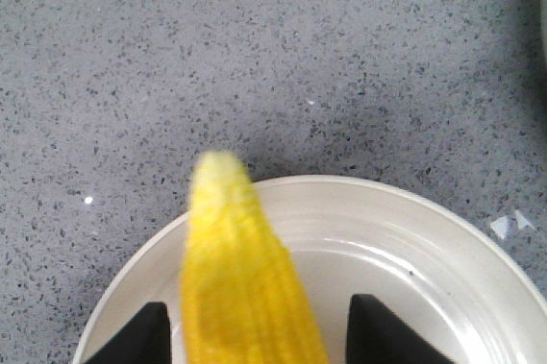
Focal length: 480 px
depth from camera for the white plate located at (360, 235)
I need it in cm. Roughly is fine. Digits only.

20

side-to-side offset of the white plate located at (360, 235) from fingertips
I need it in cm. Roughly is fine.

5 right

